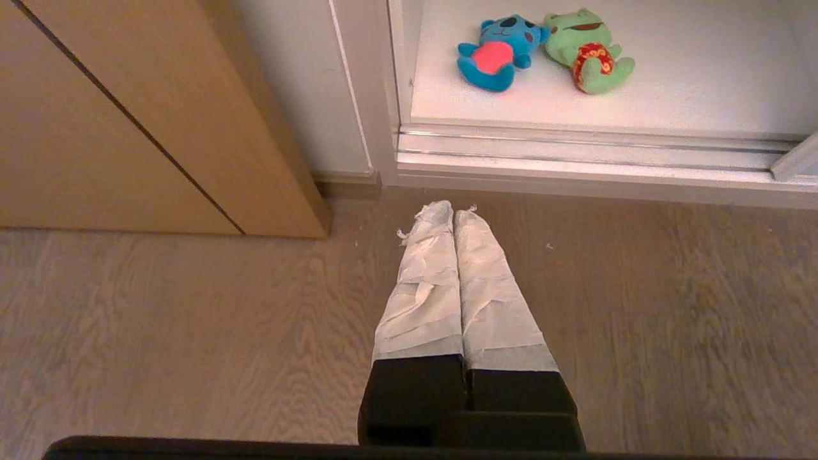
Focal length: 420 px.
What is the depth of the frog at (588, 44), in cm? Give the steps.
True size ~ 10.1 cm
Opposite edges: (566, 66), (607, 27)
Apparent size = sqrt((607 - 566)**2 + (66 - 27)**2) = 57 px
Depth = focal length * true size / apparent size = 420 * 10.1 / 57 = 74.4 cm
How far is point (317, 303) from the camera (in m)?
0.709
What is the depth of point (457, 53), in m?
0.830
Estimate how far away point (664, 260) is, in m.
0.718
